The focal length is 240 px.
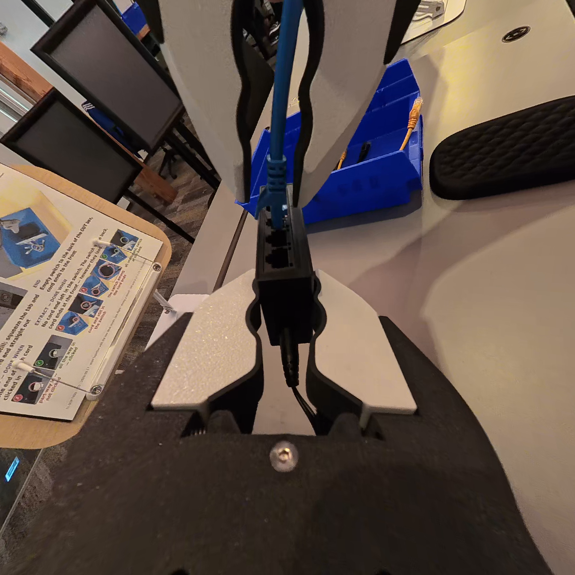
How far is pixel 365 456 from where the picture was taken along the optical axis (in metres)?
0.050

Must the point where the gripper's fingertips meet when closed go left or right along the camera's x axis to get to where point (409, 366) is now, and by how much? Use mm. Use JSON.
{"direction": "right", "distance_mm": 38}

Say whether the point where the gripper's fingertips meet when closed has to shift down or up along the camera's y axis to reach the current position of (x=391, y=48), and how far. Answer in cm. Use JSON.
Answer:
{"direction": "up", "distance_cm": 6.8}

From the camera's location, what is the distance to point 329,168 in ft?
0.334

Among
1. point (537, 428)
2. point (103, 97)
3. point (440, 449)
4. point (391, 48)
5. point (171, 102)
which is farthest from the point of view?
point (171, 102)

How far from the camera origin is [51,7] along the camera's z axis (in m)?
3.535

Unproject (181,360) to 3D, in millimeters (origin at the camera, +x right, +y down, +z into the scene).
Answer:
(-32, 22, 74)

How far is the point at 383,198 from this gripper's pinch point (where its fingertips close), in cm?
29.3

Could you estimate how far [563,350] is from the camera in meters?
0.217

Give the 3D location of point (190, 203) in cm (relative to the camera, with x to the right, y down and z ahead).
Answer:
(-106.2, -91.8, 263.6)

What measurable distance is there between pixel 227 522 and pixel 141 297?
397 mm

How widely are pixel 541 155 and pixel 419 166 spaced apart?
5.03 inches

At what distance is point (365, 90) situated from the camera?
3.25 inches

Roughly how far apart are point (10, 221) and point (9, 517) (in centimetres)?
291.5

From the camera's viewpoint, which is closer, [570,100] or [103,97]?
[570,100]

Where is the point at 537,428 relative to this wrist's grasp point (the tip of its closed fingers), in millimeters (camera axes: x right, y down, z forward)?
(212, 127, 60)

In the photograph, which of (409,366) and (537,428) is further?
(537,428)

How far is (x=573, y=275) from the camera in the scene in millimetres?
237

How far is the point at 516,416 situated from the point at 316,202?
35.4 centimetres

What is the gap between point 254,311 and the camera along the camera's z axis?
0.324 ft

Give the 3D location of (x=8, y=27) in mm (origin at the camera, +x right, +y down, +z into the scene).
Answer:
(-3681, -3428, 3180)

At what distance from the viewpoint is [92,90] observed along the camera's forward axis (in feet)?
2.191

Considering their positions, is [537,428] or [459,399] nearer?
[459,399]

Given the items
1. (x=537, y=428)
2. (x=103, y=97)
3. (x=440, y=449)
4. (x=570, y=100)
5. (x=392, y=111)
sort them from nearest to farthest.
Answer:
(x=440, y=449) → (x=537, y=428) → (x=570, y=100) → (x=392, y=111) → (x=103, y=97)

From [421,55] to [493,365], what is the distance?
0.719m

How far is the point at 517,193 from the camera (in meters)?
0.297

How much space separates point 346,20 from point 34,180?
0.462 metres
